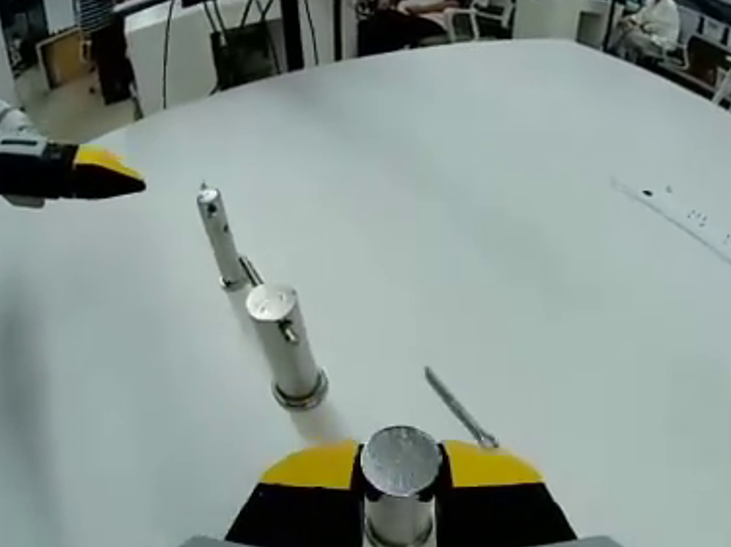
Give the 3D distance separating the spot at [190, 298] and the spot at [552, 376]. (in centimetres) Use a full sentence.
Between the spot at [190, 298] and the spot at [552, 376], the distance is 21.1 cm.
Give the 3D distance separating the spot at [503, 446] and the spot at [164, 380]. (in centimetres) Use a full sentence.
Between the spot at [503, 446] and the spot at [164, 380], the distance is 17.1 cm.
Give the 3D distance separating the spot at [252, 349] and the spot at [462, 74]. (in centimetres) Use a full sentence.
Between the spot at [252, 349] and the spot at [462, 74], the distance is 50.5 cm.
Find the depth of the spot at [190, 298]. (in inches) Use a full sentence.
The z-distance from the camera to the spot at [190, 298] is 9.4 in.
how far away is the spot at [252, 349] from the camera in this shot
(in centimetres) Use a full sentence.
Relative to the camera, the spot at [252, 349] sits at a depth of 21.1 cm.
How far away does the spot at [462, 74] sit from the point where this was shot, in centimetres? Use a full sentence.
From where the picture was taken, the spot at [462, 74] is about 53.8 cm away.
